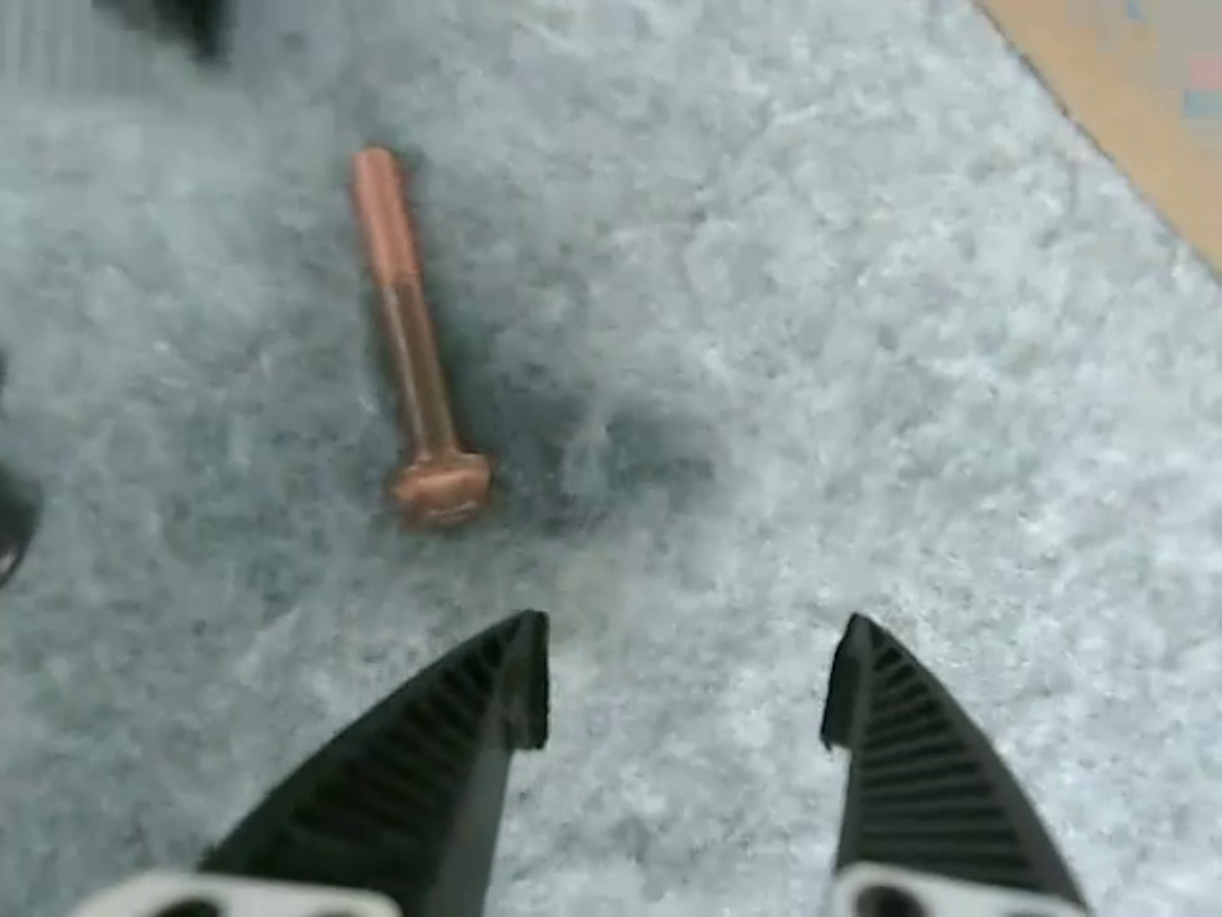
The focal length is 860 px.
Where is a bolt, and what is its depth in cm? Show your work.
Location: (411, 335)
Endpoints: (400, 164), (447, 524)
Span in the image = sqrt((447 - 400)^2 + (524 - 164)^2) = 363 px
Actual span ≈ 6.7 cm
Depth = focal length * actual span / span in the image = 860 * 6.7 / 363 = 15.9 cm
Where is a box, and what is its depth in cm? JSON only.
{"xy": [1144, 85], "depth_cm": 18.0}
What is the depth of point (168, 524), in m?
0.15
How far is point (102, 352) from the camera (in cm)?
15.1
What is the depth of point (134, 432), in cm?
15.0
